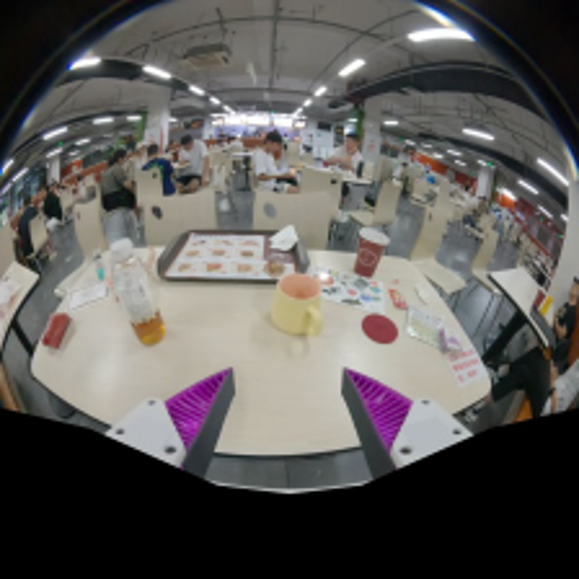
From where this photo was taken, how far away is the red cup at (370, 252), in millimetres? Roughly 593mm.
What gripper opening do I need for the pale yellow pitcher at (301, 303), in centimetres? Somewhere near 8.8cm.
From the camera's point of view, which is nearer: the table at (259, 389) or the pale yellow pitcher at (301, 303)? The closer one is the table.
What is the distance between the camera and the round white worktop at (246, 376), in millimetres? Looks like 362mm.
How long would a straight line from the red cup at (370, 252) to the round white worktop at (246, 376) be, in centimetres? Around 45.3cm, point to point.
